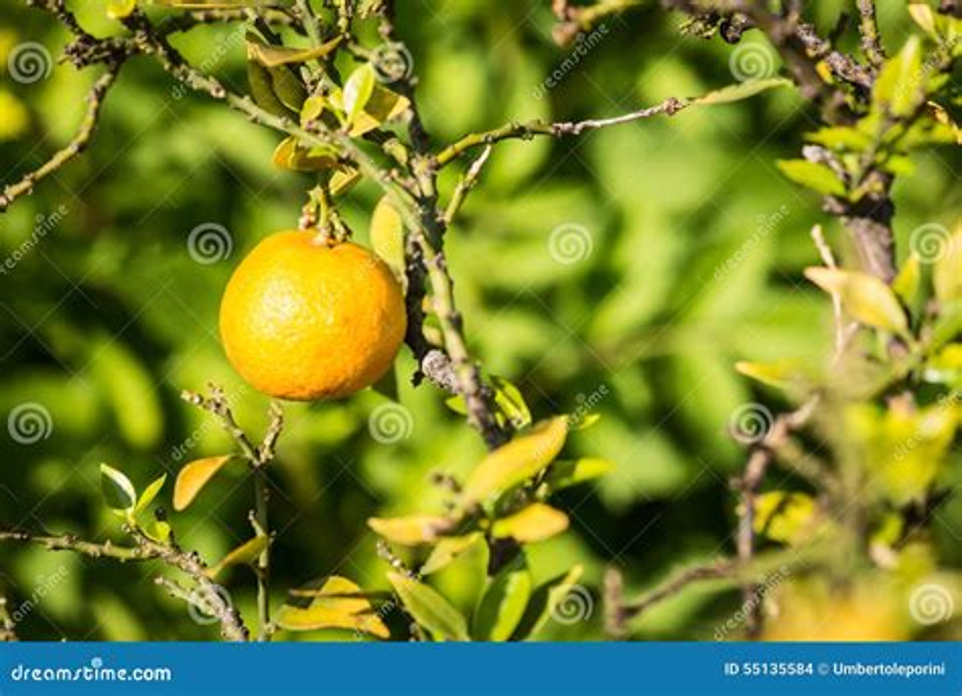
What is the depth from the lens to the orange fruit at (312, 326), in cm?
89.5
